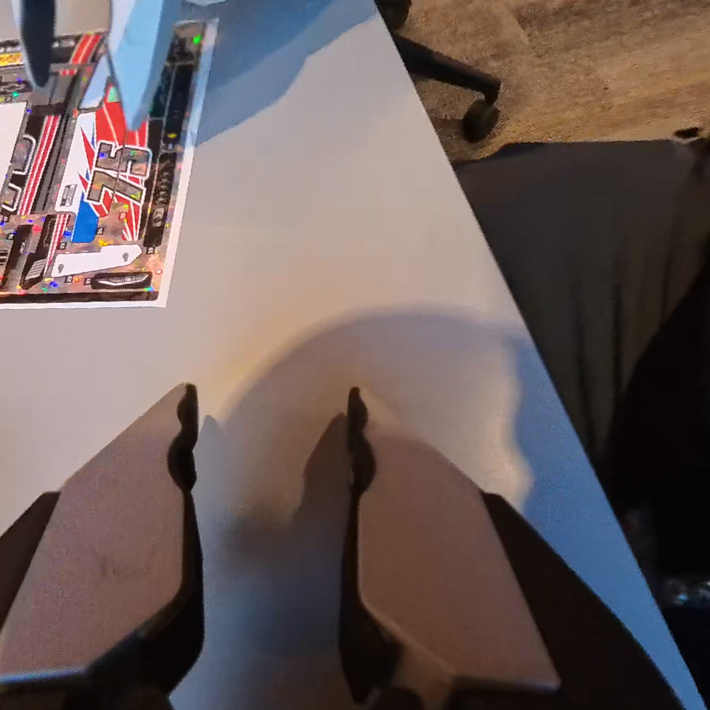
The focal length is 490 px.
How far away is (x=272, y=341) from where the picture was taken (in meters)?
0.178

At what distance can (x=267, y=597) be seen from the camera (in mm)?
136

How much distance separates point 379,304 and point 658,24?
1.443 meters

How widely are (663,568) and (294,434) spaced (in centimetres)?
15.1

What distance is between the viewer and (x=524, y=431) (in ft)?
0.535

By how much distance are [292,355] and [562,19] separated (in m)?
1.436

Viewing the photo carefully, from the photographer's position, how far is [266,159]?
0.715 ft

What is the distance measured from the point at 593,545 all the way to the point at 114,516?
0.133m

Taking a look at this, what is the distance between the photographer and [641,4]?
134.0 centimetres

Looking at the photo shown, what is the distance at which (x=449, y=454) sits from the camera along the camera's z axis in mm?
159

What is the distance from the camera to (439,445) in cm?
16.1

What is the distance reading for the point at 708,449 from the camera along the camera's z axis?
0.171 m

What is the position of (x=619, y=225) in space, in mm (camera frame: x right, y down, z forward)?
(136, -63, 303)

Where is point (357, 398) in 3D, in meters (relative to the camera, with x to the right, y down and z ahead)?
(0.000, 0.012, 0.123)

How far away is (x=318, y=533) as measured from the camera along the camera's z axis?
0.146 m

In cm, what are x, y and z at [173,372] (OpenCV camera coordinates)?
(-6.7, 0.7, 17.1)
